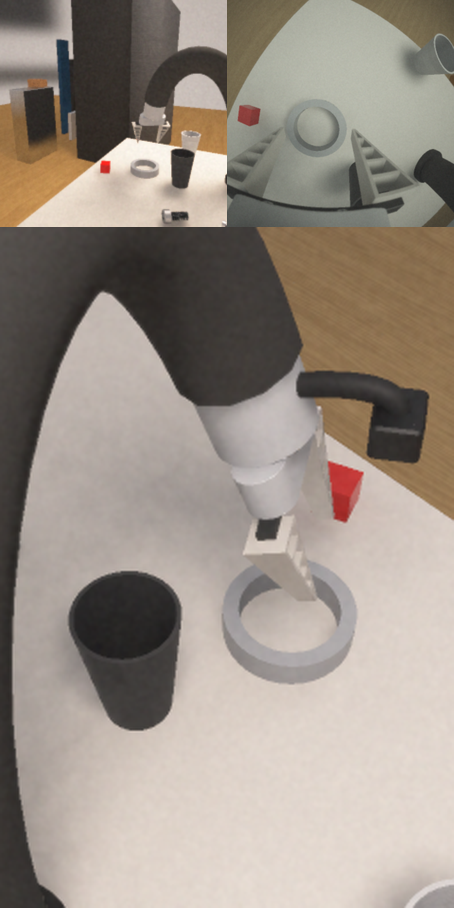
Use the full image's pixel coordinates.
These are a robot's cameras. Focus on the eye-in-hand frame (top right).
<question>In this image, is the cube at (249, 114) over 0.4 meters away from the camera? (Y/N)</question>
<answer>N.</answer>
<question>In this image, is point (261, 99) over 0.33 meters away from the camera? (Y/N)</question>
<answer>N.</answer>
<question>In this image, is the cup at (431, 60) over 0.4 meters away from the camera? (Y/N)</question>
<answer>N.</answer>
<question>In this image, is point (412, 85) over 0.1 meters away from the camera? (Y/N)</question>
<answer>Y.</answer>
<question>In this image, is point (257, 44) over 0.3 meters away from the camera? (Y/N)</question>
<answer>Y.</answer>
<question>In this image, is point (361, 30) over 0.4 meters away from the camera? (Y/N)</question>
<answer>N.</answer>
<question>Point (357, 106) — depth?</question>
<answer>0.224 meters.</answer>
<question>Where along the depth axis is point (311, 93), counting from the camera?</question>
<answer>0.215 meters.</answer>
